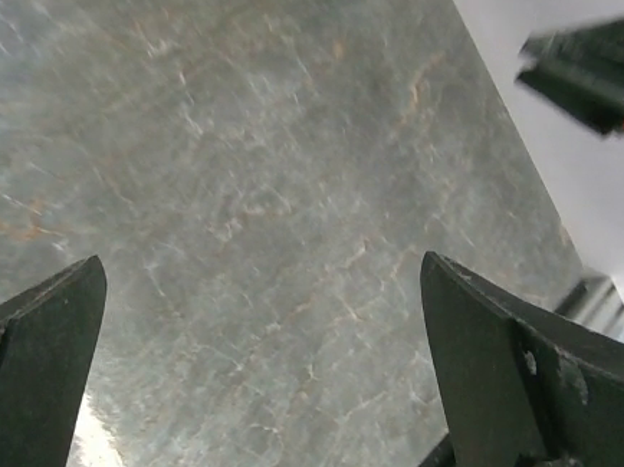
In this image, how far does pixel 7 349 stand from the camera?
92mm

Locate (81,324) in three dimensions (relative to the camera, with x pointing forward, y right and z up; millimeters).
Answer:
(128, -53, -21)

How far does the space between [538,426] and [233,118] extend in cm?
40.4

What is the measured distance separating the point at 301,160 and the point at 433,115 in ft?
0.72

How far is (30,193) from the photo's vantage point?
1.121 ft

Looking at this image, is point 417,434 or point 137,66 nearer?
point 137,66

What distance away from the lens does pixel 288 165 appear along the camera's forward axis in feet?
1.59

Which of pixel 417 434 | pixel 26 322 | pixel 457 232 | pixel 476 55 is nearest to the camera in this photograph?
pixel 26 322

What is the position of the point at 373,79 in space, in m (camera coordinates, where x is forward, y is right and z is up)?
(0.592, 0.064, 0.162)

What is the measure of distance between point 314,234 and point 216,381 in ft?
0.50

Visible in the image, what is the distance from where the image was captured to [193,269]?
40.2cm

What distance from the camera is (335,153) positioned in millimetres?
527

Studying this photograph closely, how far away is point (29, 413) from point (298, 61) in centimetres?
47.2

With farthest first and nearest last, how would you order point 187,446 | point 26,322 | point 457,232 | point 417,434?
point 457,232, point 417,434, point 187,446, point 26,322

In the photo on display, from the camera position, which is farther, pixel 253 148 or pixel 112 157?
pixel 253 148

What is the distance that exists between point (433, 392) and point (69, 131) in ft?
1.25

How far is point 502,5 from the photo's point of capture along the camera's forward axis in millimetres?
735

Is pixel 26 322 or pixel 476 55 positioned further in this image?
pixel 476 55

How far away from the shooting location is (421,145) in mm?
615

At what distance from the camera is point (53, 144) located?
0.36m

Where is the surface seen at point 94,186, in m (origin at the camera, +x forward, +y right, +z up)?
(0.370, -0.147, 0.032)

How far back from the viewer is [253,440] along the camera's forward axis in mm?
400

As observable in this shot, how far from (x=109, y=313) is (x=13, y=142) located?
12.6 centimetres
